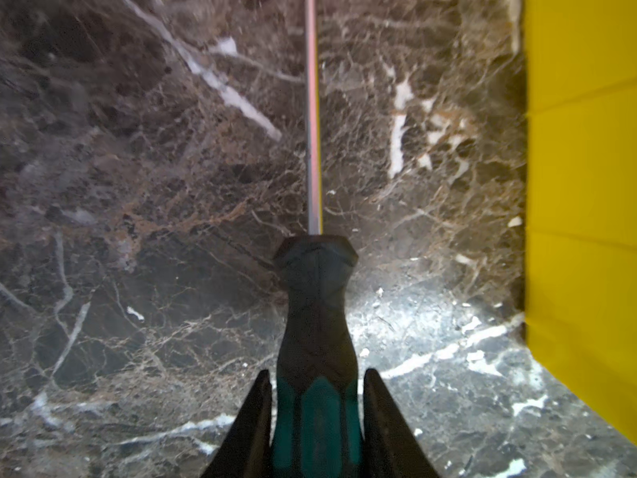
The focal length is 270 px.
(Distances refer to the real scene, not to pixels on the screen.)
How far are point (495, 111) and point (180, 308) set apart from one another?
0.565ft

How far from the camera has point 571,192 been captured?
0.098m

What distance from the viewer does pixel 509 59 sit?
0.114 m

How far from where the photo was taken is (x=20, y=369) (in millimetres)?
140

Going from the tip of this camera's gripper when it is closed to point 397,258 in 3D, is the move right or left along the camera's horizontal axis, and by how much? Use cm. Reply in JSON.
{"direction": "right", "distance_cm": 3.9}

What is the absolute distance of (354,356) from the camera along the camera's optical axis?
3.12 inches

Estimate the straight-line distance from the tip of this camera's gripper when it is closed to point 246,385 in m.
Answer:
0.065

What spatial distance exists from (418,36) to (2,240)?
21.0 cm

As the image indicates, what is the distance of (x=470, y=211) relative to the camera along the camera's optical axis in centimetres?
12.7

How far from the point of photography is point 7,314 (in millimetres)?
135

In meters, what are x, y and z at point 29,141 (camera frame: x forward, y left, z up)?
(0.120, 0.130, 0.041)

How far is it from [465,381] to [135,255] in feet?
0.585

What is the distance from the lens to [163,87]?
0.117 metres

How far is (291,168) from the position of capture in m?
0.123

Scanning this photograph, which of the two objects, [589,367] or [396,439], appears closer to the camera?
[396,439]

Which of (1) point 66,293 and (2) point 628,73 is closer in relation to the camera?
(2) point 628,73

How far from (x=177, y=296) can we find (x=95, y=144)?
0.075 m

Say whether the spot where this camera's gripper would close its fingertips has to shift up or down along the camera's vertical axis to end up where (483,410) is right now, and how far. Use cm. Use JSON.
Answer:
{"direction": "down", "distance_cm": 3.8}

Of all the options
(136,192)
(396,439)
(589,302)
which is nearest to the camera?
(396,439)

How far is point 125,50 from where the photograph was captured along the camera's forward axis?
0.373 feet

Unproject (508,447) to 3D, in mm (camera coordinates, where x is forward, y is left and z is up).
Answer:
(149, -105, -107)

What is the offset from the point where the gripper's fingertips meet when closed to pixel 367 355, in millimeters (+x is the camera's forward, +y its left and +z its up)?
(45, -25, -8)

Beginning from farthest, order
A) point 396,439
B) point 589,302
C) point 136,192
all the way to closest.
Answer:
point 136,192 > point 589,302 > point 396,439

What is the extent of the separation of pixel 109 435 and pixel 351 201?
0.174m

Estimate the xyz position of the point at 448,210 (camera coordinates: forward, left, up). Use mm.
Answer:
(127, -62, 13)

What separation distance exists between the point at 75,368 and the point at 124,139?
113mm

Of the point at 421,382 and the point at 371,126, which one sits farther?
the point at 421,382
